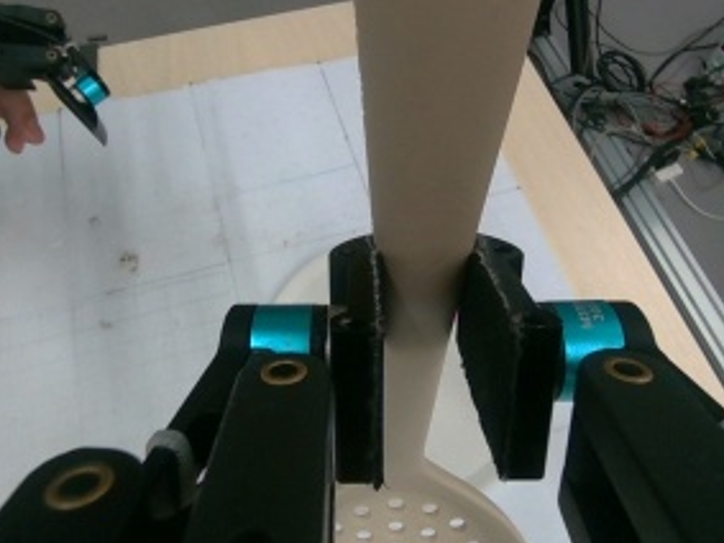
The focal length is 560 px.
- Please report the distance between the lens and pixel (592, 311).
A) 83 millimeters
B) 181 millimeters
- A) 83 millimeters
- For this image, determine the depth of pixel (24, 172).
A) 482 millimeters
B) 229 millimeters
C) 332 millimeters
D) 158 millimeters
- A) 482 millimeters
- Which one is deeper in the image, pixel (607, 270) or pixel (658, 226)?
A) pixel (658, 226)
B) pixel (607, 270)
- A) pixel (658, 226)
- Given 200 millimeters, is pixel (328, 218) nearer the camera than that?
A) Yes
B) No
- B) No
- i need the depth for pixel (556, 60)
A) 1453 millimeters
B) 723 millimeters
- A) 1453 millimeters
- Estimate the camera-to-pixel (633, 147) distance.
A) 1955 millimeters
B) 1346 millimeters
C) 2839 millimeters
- B) 1346 millimeters
